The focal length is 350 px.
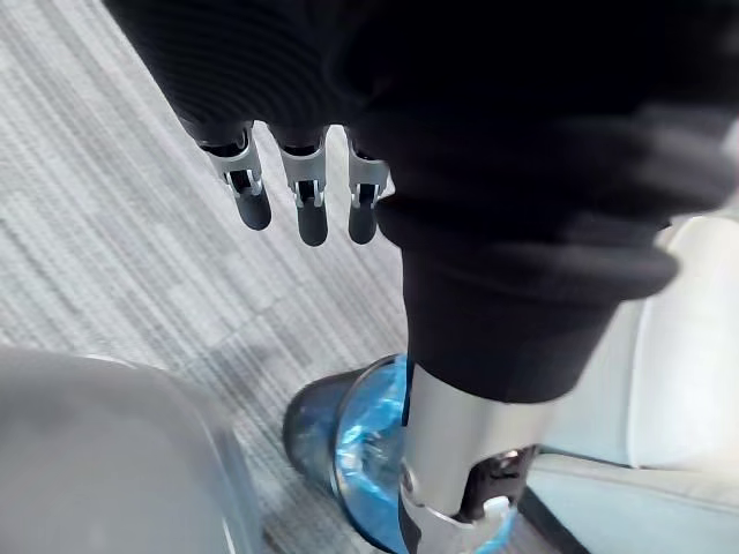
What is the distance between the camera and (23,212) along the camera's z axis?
1.520ft

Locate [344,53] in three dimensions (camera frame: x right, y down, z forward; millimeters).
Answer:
(-5, -37, 54)

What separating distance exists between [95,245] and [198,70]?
56.6 cm

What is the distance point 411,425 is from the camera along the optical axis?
71 millimetres

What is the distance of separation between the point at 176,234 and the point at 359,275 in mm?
320

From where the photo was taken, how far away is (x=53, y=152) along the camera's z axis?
0.487m

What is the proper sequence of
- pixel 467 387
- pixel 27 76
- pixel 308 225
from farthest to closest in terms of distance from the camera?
pixel 27 76, pixel 308 225, pixel 467 387

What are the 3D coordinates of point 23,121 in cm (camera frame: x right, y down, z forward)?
(-49.3, -23.2, 47.5)

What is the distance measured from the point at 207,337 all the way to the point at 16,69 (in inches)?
18.20

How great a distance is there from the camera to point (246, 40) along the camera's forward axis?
59mm

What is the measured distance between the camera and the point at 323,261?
661mm

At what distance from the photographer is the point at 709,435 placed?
0.450 meters

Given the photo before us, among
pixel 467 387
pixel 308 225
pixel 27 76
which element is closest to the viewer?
pixel 467 387

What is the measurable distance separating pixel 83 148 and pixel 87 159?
0.018 metres

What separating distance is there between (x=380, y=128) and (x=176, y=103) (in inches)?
2.14

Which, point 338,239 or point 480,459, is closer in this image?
point 480,459

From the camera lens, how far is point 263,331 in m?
0.593

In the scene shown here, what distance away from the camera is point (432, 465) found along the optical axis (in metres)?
0.070

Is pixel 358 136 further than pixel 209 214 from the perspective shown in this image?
No

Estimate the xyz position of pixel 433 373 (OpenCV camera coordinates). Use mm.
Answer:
(10, 15, 64)

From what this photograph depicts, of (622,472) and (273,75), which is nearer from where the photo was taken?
(273,75)

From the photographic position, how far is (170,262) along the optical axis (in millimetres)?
540

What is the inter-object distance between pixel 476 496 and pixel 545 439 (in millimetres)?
646
